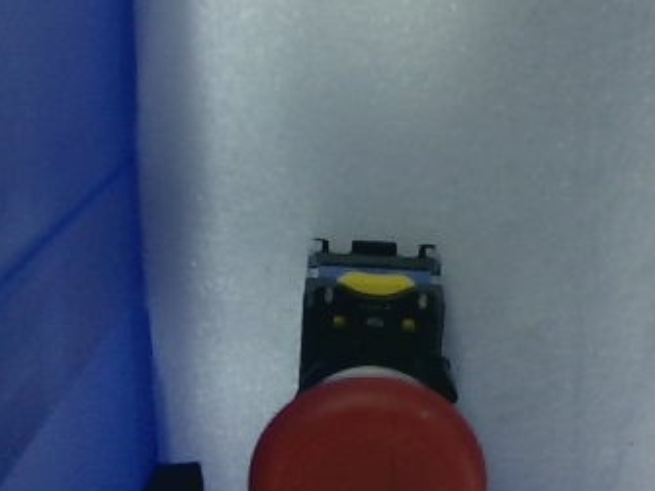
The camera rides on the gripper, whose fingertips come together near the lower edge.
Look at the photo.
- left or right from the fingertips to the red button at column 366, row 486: left
